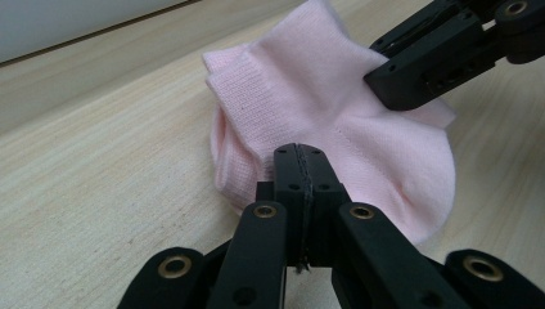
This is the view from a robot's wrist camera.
Which is the closer of the two, the spot at pixel (201, 106) or the spot at pixel (408, 273)? The spot at pixel (408, 273).
What's the depth to the spot at pixel (446, 48)? 9.3 centimetres.
Please report the distance between the lens and the spot at pixel (526, 159). 15.3 centimetres.
Please give distance of the spot at pixel (201, 106) from the spot at pixel (487, 113). 17.1 centimetres.
depth of the spot at pixel (196, 106) 13.9 centimetres.
